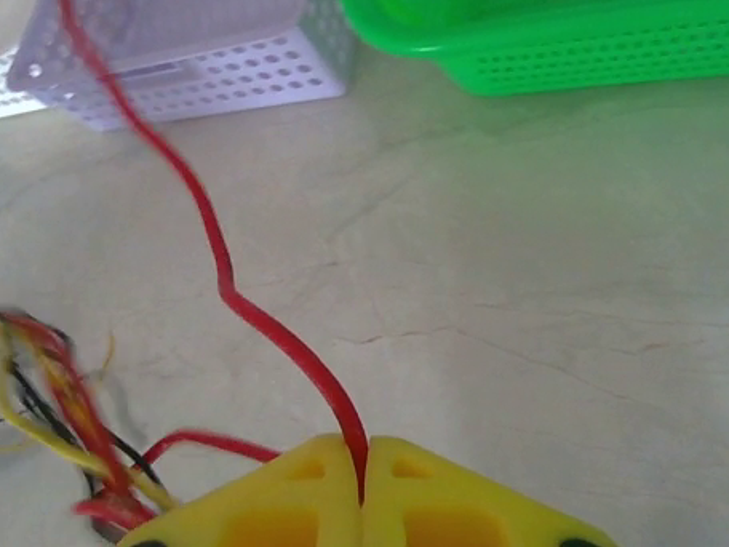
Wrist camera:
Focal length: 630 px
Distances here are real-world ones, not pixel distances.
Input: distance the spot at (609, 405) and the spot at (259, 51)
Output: That's roughly 10.7 inches.
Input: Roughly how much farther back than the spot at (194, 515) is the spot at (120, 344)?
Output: The spot at (120, 344) is farther by 13.7 inches.
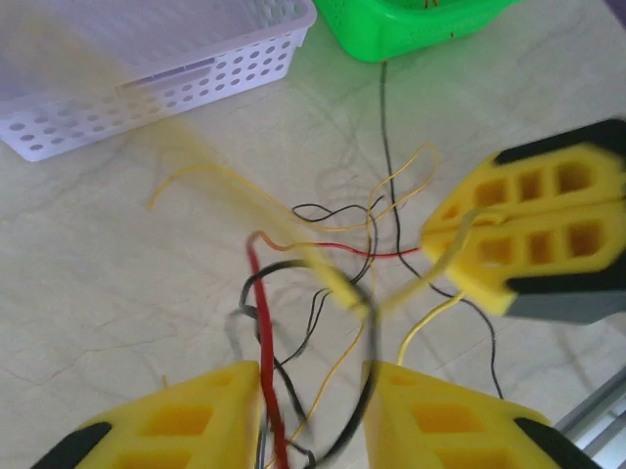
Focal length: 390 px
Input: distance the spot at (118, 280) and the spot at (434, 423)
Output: That's roughly 10.8 inches.
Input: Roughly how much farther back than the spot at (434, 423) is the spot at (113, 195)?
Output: The spot at (113, 195) is farther by 9.3 inches.
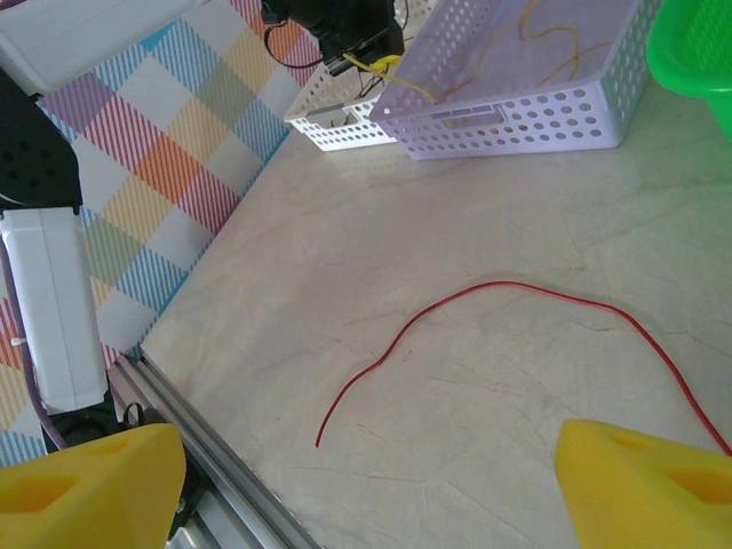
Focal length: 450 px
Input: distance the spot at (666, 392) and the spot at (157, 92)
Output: That's roughly 31.4 inches.
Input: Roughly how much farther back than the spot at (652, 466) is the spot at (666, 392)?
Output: The spot at (666, 392) is farther by 7.6 inches.
